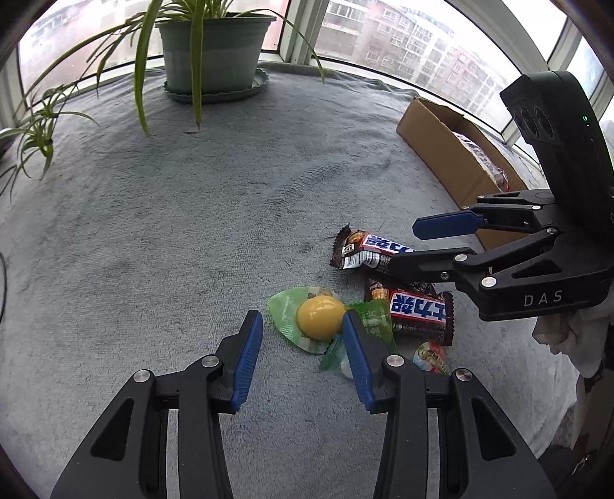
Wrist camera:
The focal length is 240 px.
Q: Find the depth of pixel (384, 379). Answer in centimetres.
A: About 7.1 centimetres
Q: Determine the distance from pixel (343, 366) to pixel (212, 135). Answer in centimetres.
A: About 22.8 centimetres
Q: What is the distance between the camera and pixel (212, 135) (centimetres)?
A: About 20.2 centimetres
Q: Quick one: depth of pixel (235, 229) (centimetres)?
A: About 15.6 centimetres
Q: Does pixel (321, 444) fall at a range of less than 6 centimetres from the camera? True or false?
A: False
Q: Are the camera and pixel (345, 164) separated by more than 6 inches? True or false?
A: True
